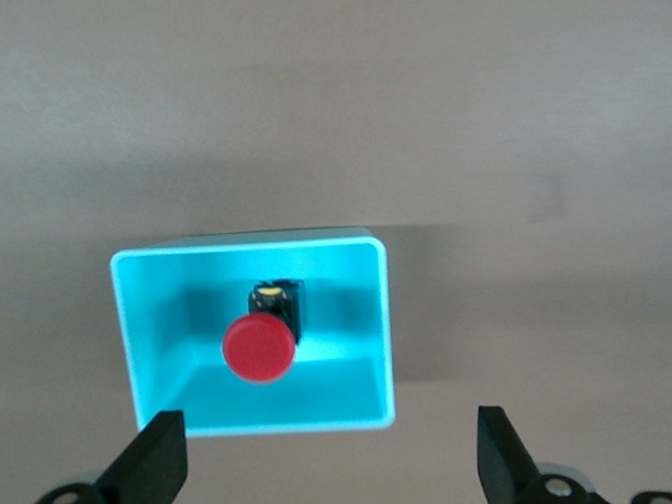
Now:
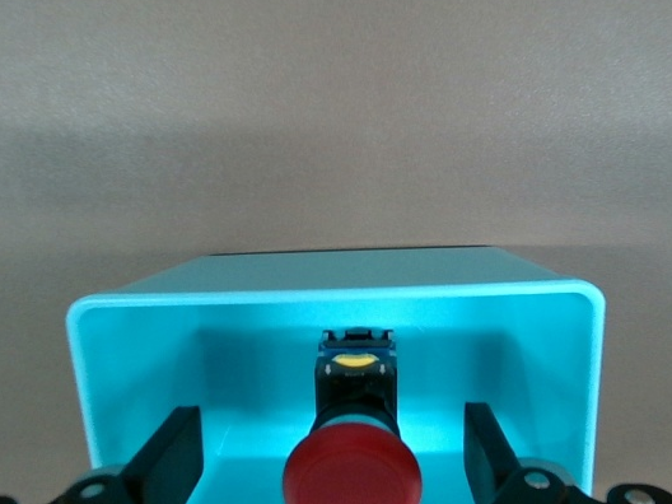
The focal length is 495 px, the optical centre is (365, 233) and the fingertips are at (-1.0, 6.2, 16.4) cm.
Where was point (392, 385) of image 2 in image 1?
[292, 308]
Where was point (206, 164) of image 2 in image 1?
[186, 181]
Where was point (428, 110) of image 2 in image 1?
[316, 144]
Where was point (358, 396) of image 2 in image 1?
[269, 308]
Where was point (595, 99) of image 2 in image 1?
[415, 135]
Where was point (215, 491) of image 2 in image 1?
[195, 381]
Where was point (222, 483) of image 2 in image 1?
[200, 378]
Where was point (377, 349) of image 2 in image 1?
[286, 287]
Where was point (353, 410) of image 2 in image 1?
[264, 312]
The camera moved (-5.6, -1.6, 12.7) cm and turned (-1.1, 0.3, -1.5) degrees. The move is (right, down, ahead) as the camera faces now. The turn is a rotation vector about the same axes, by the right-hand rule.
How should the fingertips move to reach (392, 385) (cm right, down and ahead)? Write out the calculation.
Match in image 1: (292, 308)
Lens distortion: small
Corrected for the turn = (292, 308) rotated by (1.1, -0.3, 1.5) degrees = (288, 296)
Disparity in x = 288 − 392 = -104 px
Pixels from centre = 288 − 365 = -77 px
Depth = (focal length × move right − pixels from centre × move ahead) ÷ disparity = (495 × (-5.6) − (-77) × 12.7) ÷ (-104) = (-2772 − (-977.9)) ÷ (-104) = -1794.1 ÷ (-104) = 17.3 cm
Right of the camera = (x − centre x) × depth ÷ focal length = (392 − 365) × 17.3 ÷ 495 = 0.9 cm
Down from the camera = (y − centre y) × depth ÷ focal length = (385 − 233) × 17.3 ÷ 495 = 5.3 cm
Offset = (right, down, depth) − fingertips = (0.9, 5.3, 17.3) − (-1.0, 6.2, 16.4) = (1.9, -0.9, 0.9) cm
If I closed now, would that point be between the fingertips? maybe
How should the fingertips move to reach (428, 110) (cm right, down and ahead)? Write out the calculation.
Match in image 1: (316, 144)
Lens distortion: small
Corrected for the turn = (316, 144) rotated by (1.1, -0.3, 1.5) degrees = (316, 133)
Disparity in x = 316 − 428 = -112 px
Pixels from centre = 316 − 365 = -49 px
Depth = (focal length × move right − pixels from centre × move ahead) ÷ disparity = (495 × (-5.6) − (-49) × 12.7) ÷ (-112) = (-2772 − (-622.3)) ÷ (-112) = -2149.7 ÷ (-112) = 19.2 cm
Right of the camera = (x − centre x) × depth ÷ focal length = (428 − 365) × 19.2 ÷ 495 = 2.4 cm
Down from the camera = (y − centre y) × depth ÷ focal length = (110 − 233) × 19.2 ÷ 495 = -4.8 cm
Offset = (right, down, depth) − fingertips = (2.4, -4.8, 19.2) − (-1.0, 6.2, 16.4) = (3.4, -11.0, 2.8) cm
If I closed now, would that point be between the fingertips? no
